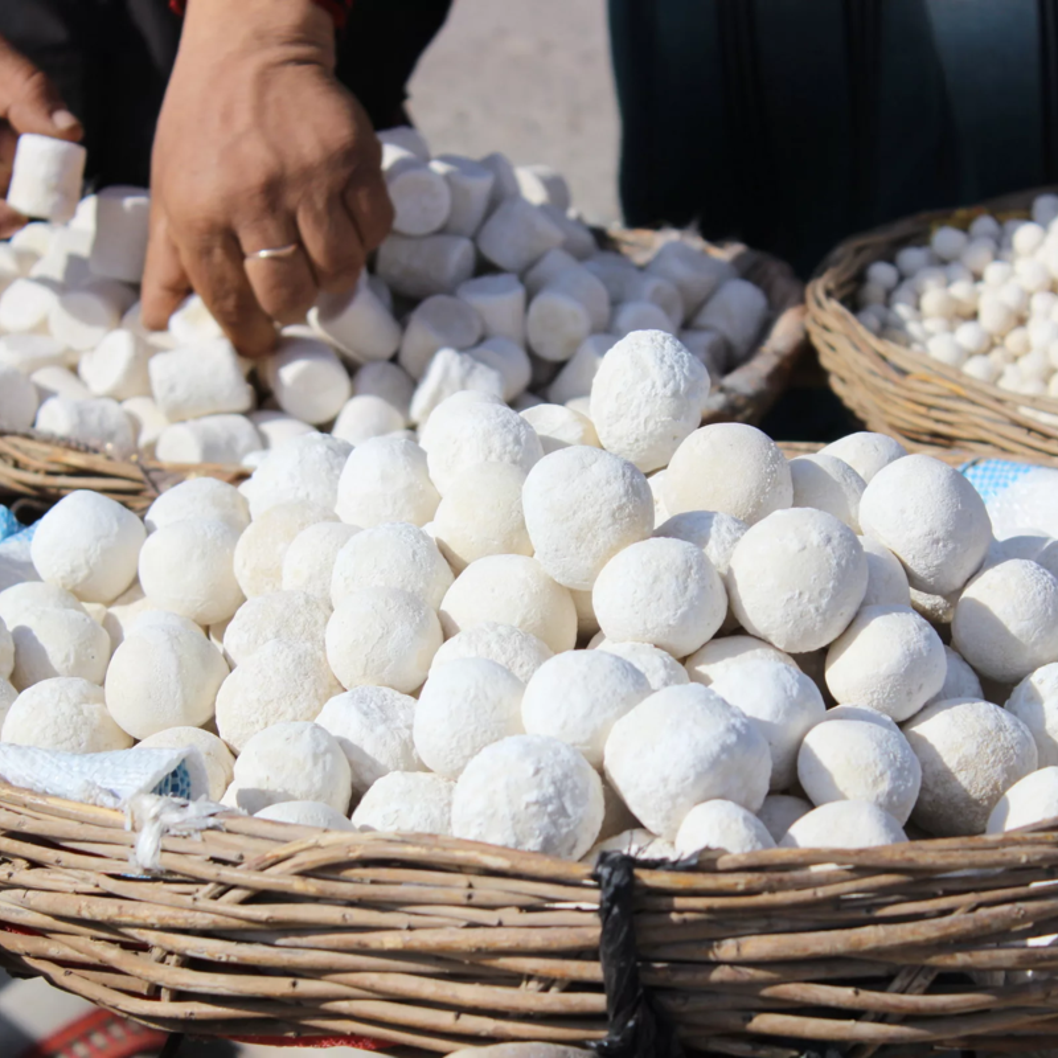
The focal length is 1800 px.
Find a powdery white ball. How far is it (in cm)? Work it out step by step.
Pixel: (685, 757)
Edges: (605, 763), (767, 750)
Span in the image = √((767 − 605)² + (763 − 750)²) = 163 px
True span ≈ 4.5 cm
Depth = focal length × true span ÷ span in the image = 1800 × 4.5 ÷ 163 = 49.7 cm
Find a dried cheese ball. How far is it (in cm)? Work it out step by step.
Pixel: (967, 763)
Edges: (936, 836), (989, 702)
Span in the image = √((989 − 936)² + (836 − 702)²) = 144 px
True span ≈ 4.2 cm
Depth = focal length × true span ÷ span in the image = 1800 × 4.2 ÷ 144 = 52.5 cm
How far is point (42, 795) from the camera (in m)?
0.534
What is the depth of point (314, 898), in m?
0.488
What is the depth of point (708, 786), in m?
0.493
